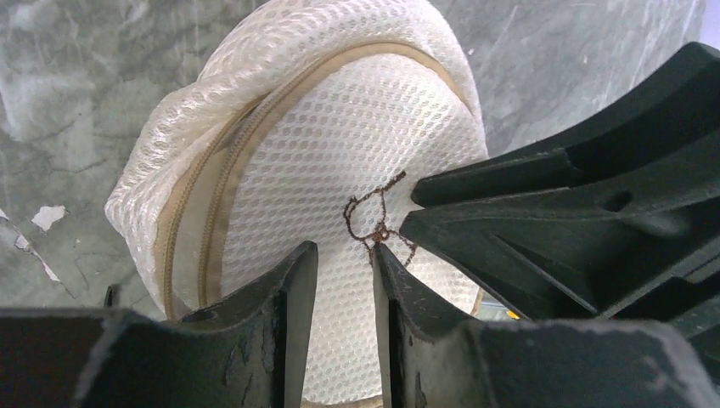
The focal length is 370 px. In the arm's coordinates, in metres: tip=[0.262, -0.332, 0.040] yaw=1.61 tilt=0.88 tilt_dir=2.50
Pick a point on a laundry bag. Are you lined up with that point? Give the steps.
Laundry bag: at (326, 112)
Spot straight below the gripper: (333, 243)
Error right in the image ~ -0.010 m
Error up in the image ~ 0.054 m
Image right, in the arm's axes = (cos(yaw), sin(yaw)) = (cos(1.61), sin(1.61)) = (-0.039, 0.999)
Image up, in the arm's axes = (-sin(yaw), cos(yaw)) = (-0.999, -0.039)
Move = error right * image right + error up * image up = -0.010 * (-0.039, 0.999) + 0.054 * (-0.999, -0.039) = (-0.054, -0.012) m
New position = tip + move = (0.262, -0.332) + (-0.054, -0.012) = (0.208, -0.344) m
Distance to move = sqrt((-0.054)**2 + (-0.012)**2) = 0.055 m
Lined up (within 0.02 m)? 0.055 >= 0.02, so no
